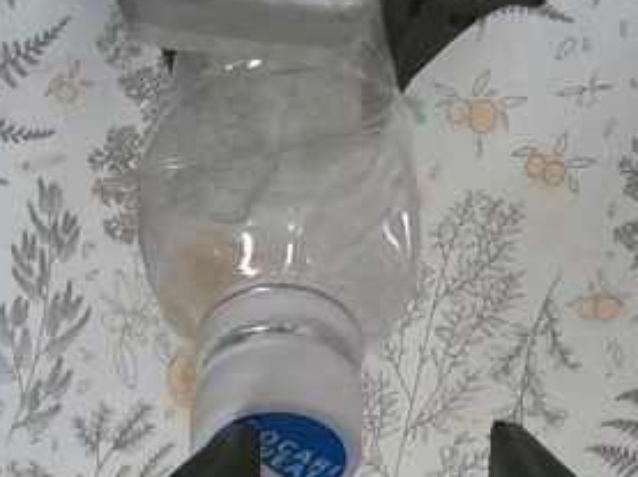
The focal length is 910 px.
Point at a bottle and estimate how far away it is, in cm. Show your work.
Pixel: (275, 180)
Edge pixels: (152, 287), (415, 256)
Apparent size = √((415 - 152)² + (287 - 256)²) = 265 px
True size ≈ 5.5 cm
Distance = focal length × true size / apparent size = 910 × 5.5 / 265 = 18.9 cm
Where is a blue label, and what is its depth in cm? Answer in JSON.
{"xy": [305, 457], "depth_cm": 15.5}
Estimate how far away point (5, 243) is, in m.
0.36
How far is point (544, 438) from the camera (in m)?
0.39
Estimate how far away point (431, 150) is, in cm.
35.9
